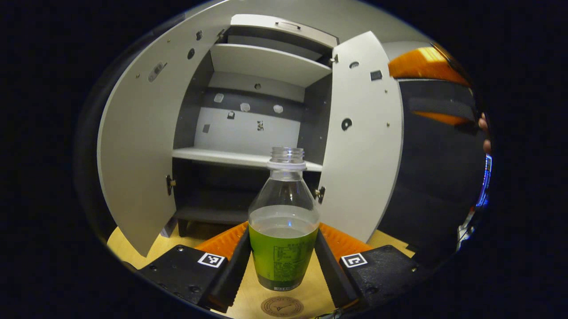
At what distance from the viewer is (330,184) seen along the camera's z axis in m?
0.385

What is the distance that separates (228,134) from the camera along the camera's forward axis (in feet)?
1.892

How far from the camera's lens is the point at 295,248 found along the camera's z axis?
9.1 centimetres

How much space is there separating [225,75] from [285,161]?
68.3 centimetres

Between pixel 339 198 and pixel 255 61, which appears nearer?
pixel 339 198

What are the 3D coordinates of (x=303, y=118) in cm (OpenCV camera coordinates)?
(9.7, -23.8, 65.3)

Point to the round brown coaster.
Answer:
(282,306)

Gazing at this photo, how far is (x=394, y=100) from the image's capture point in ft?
0.674

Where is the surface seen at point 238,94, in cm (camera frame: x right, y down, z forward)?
(-20.6, -35.0, 55.7)

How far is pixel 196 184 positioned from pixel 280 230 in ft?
2.008

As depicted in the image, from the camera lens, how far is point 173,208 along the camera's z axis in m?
0.296

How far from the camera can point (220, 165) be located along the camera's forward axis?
573 mm

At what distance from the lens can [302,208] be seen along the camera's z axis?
10.3 cm

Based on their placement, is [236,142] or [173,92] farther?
[236,142]

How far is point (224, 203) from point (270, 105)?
0.516 metres

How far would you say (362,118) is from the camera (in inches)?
11.73

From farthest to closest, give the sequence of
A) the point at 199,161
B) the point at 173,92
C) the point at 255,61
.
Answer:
1. the point at 199,161
2. the point at 255,61
3. the point at 173,92

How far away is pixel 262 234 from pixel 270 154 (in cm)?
57.2
